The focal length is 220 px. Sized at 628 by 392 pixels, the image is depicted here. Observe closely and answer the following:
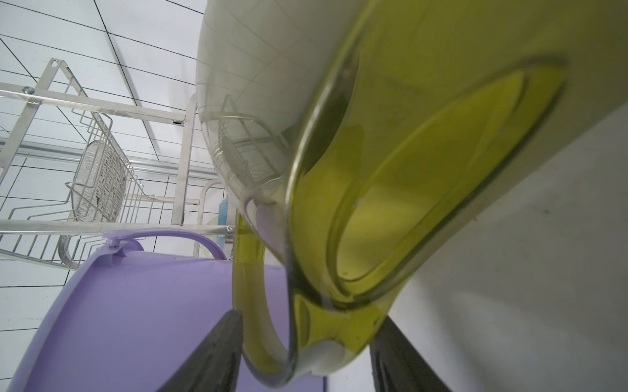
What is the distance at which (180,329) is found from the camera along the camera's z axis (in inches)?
5.92

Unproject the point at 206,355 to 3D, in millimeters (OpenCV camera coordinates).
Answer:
(-31, 46, 69)

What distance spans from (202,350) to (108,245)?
158 millimetres

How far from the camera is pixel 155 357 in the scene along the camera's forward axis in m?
0.136

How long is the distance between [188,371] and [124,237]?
0.170m

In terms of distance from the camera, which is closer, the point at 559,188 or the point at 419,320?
the point at 559,188

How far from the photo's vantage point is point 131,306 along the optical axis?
14.9cm

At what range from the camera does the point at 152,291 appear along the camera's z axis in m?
0.163

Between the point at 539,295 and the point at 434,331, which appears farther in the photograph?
the point at 434,331

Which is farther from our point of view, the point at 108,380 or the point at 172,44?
the point at 172,44

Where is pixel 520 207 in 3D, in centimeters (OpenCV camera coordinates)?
(7.1, 0.3, 7.2)

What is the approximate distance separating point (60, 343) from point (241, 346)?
11.3 cm

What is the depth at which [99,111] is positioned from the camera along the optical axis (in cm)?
35.8

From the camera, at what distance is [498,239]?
76mm

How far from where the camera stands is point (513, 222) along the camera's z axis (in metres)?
0.073

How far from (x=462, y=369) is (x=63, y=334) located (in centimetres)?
20.2

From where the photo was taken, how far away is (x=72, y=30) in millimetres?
382
